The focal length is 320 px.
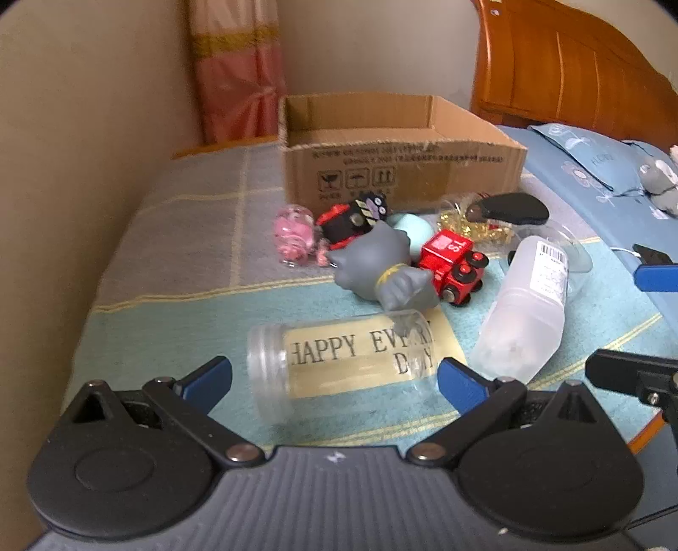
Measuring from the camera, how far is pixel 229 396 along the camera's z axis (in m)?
0.171

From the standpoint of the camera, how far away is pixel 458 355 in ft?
0.619

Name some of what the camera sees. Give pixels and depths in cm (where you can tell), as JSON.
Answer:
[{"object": "red train", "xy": [456, 266], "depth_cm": 21.0}, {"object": "jar", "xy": [339, 365]}, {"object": "open cardboard box", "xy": [398, 169], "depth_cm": 25.9}]

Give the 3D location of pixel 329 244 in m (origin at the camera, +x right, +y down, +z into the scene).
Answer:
(-0.004, -0.031, 0.248)

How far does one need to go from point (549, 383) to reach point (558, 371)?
0.014 meters

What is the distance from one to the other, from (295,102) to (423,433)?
17.39 inches

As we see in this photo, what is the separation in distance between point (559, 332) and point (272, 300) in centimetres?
18.7

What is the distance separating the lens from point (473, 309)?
0.705ft

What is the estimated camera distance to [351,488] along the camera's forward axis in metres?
0.049

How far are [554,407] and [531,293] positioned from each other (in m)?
0.088

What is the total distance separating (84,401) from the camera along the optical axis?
0.221 feet

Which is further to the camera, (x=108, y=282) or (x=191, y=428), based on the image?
(x=108, y=282)

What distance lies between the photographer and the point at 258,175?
35.9 cm

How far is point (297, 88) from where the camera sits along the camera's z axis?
933 millimetres

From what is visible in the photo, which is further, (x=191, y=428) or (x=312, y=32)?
(x=312, y=32)

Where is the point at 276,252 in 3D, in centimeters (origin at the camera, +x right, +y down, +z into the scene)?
(-4.8, -2.6, 26.0)

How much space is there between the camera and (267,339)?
14.0 cm

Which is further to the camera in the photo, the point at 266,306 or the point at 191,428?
the point at 266,306
